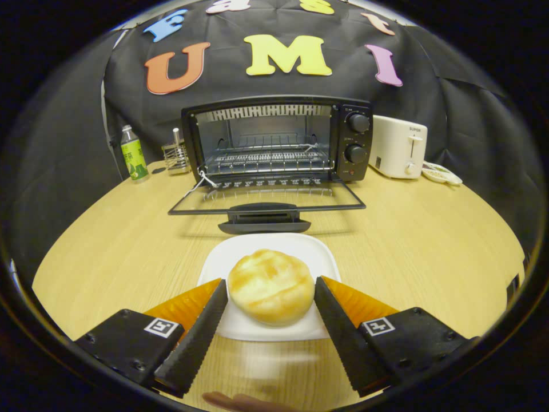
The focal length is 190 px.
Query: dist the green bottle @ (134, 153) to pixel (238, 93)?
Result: 44.4 cm.
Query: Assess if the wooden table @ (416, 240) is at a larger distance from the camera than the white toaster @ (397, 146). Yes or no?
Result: No.
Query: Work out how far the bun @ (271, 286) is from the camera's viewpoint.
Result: 13.1 cm.
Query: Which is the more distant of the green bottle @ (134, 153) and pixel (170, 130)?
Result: Pixel (170, 130).
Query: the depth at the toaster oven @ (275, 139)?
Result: 48.8 cm.
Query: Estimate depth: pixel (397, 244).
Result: 20.8 cm.
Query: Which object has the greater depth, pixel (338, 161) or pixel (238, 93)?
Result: Pixel (238, 93).
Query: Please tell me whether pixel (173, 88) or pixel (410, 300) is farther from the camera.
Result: Pixel (173, 88).
